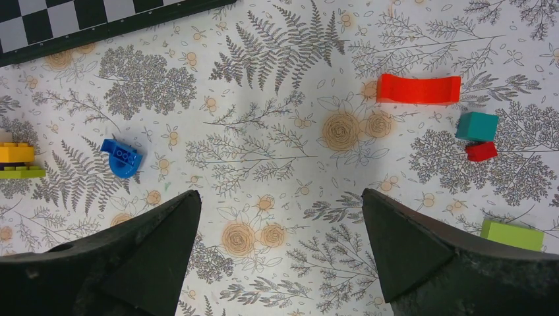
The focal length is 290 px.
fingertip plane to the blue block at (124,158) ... 134 mm
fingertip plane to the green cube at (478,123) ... 123 mm
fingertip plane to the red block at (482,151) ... 109 mm
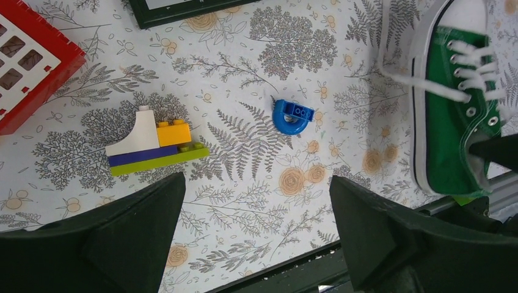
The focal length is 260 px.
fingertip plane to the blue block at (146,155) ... 80 mm
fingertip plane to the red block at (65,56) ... 125 mm
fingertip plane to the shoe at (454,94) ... 171 mm
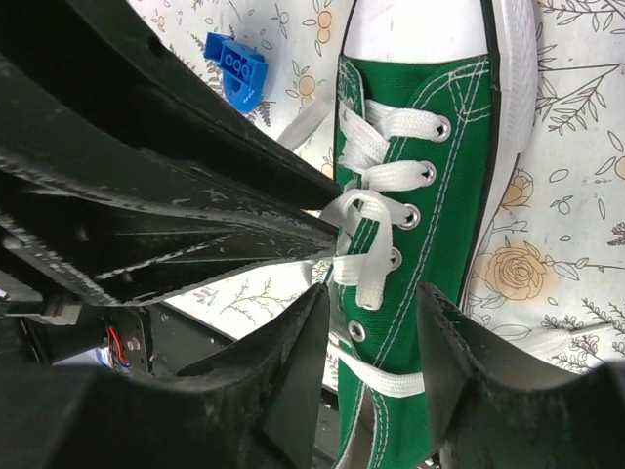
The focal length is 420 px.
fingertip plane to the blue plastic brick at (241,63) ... 156 mm
